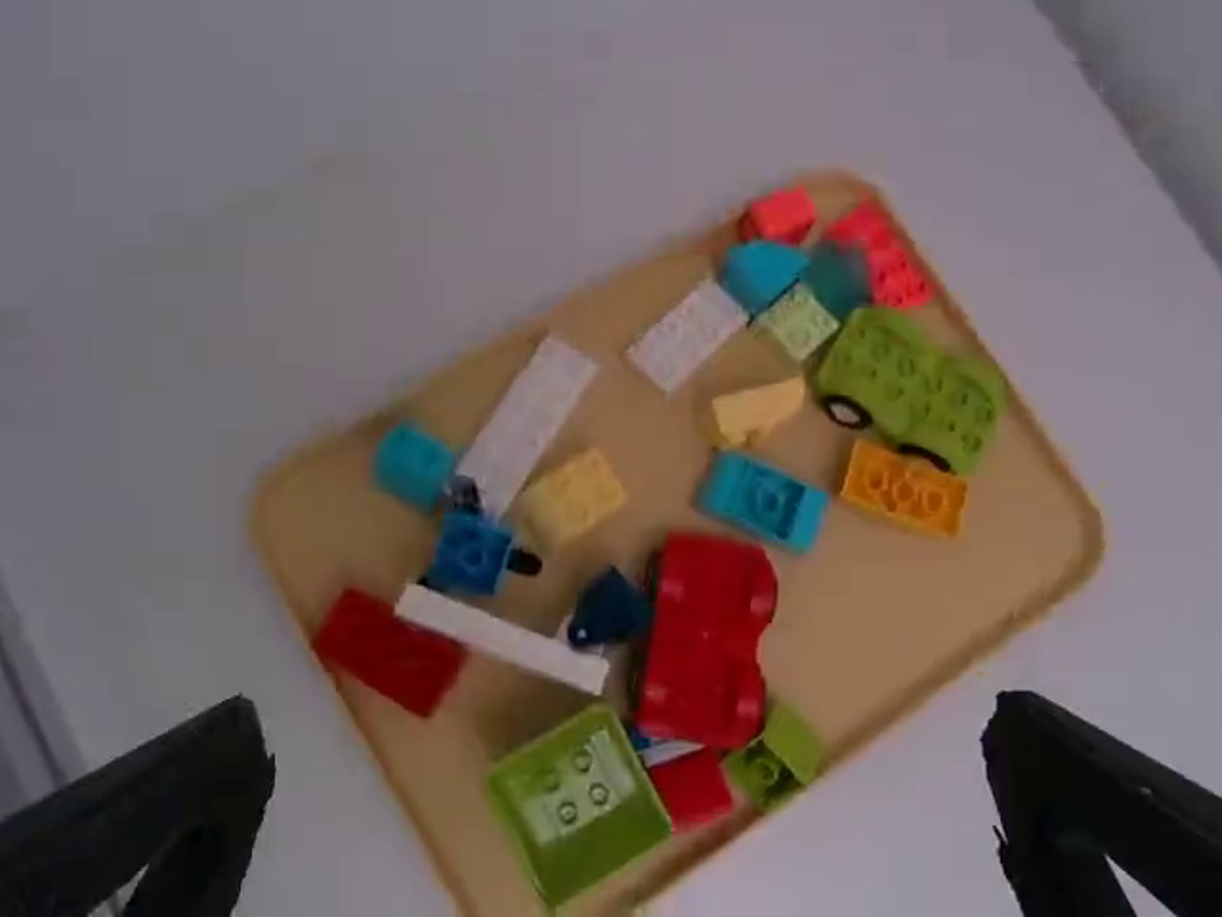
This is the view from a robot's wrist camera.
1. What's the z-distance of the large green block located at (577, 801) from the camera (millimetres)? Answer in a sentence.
The distance from the camera to the large green block located at (577, 801) is 336 millimetres.
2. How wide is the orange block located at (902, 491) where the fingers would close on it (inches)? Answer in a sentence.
The true width of the orange block located at (902, 491) is 1.4 inches.
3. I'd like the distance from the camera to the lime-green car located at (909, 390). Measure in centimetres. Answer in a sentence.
The lime-green car located at (909, 390) appears at a camera distance of 38.5 centimetres.
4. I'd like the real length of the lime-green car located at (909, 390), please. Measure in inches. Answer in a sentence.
At full length, the lime-green car located at (909, 390) measures close to 3.9 inches.
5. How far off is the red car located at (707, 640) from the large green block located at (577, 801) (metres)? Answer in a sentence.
The estimated distance from the red car located at (707, 640) to the large green block located at (577, 801) is 0.093 metres.
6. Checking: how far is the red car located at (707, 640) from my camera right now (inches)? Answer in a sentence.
Measured from the camera, the red car located at (707, 640) is 13.7 inches away.
